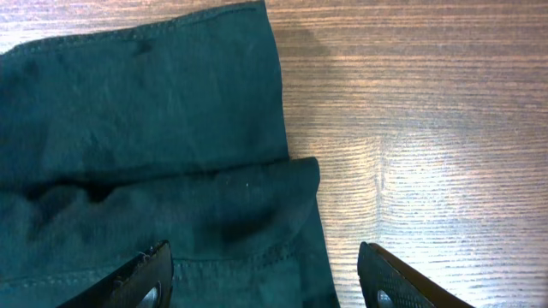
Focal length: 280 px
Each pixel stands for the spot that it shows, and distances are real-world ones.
Between pixel <142, 47> and pixel <15, 179>, the distance is 10 centimetres.
Pixel <142, 47> sits 15 centimetres from the camera.
The direct distance between pixel <125, 285> and pixel <117, 152> works out to 11 centimetres.
The distance from the camera to pixel <531, 271> comes out to 16 centimetres.
The z-distance from the camera to pixel <125, 285> is 6 centimetres.
